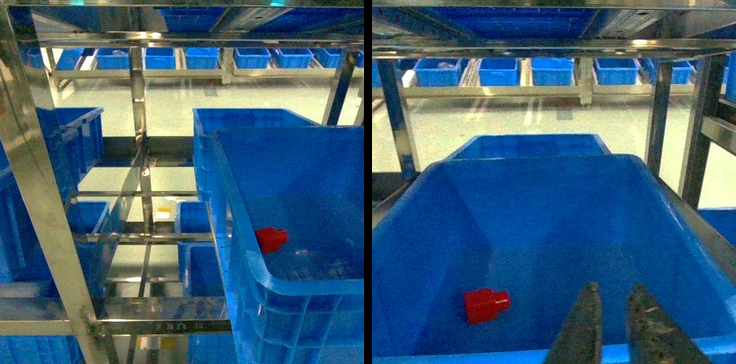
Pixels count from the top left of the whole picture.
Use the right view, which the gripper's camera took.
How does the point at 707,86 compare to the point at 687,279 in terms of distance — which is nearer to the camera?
the point at 687,279

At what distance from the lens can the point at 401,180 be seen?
3.680ft

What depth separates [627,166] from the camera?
643 mm

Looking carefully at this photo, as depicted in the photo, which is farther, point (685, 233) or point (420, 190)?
point (420, 190)

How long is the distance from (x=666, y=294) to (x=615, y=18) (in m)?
0.285

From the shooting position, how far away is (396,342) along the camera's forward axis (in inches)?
16.37

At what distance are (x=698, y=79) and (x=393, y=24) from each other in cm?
77.3

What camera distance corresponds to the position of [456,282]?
59.9 centimetres

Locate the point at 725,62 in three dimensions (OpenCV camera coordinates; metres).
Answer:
(0.412, -0.286, 0.953)

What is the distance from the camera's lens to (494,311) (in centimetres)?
52.0

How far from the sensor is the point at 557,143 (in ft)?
3.611

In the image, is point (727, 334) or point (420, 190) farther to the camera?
point (420, 190)

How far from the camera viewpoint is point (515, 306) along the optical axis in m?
0.551

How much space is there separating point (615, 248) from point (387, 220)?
378mm

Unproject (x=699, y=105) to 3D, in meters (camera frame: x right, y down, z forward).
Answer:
(0.361, -0.189, 0.982)

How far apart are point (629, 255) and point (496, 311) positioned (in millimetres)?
241

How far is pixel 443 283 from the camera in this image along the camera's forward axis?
0.592m
